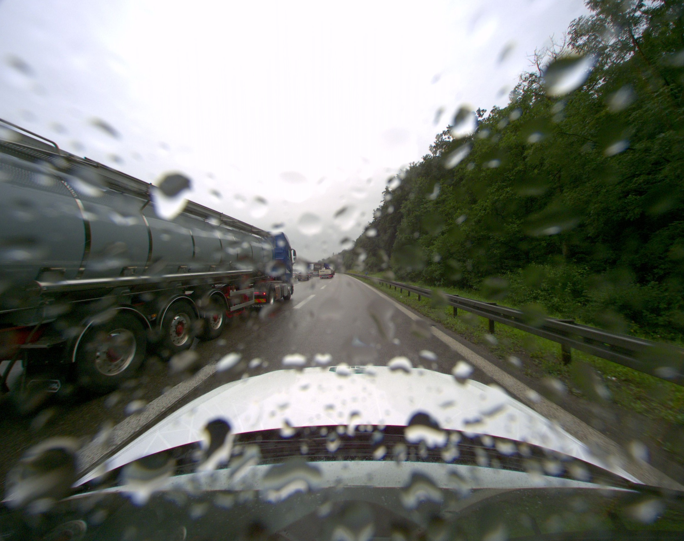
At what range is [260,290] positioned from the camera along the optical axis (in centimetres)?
985

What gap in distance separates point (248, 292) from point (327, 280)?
44.5 m

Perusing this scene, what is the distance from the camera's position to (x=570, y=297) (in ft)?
31.3

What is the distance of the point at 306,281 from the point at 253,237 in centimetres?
3424

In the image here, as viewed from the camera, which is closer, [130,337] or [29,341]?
[29,341]

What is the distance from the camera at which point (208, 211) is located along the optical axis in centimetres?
623

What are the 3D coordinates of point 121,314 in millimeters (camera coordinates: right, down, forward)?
(-3240, 647, 3680)

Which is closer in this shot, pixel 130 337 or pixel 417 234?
pixel 130 337

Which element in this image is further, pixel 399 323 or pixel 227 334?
pixel 399 323

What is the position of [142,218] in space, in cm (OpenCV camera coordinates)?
(-348, -85, 437)

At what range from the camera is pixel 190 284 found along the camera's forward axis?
6382mm

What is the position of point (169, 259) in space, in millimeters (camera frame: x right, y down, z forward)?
(-3342, -173, 4829)

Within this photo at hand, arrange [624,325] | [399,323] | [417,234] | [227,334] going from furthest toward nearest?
[417,234] > [624,325] > [399,323] > [227,334]

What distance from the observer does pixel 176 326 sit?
4.69 m

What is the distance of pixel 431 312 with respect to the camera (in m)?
8.55

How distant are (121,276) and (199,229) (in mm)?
2354

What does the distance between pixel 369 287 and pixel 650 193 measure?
17.3 m

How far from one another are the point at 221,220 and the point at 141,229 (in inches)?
116

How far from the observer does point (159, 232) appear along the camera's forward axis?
4608 millimetres

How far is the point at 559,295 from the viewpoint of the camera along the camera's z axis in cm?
988

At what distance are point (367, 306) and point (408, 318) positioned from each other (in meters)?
3.05

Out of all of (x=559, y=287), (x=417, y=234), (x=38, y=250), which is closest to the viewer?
(x=38, y=250)

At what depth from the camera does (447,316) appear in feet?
25.4
